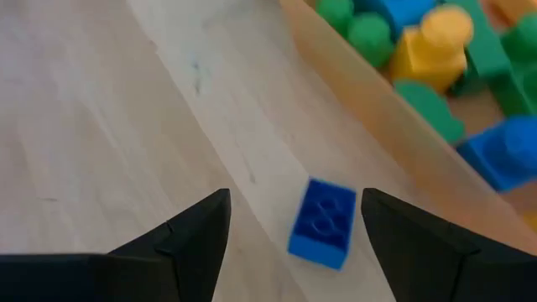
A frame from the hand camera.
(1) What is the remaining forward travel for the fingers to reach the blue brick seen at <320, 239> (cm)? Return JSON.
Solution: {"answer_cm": 2.6}
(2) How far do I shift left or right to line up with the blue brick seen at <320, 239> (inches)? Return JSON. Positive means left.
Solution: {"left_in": -0.7}
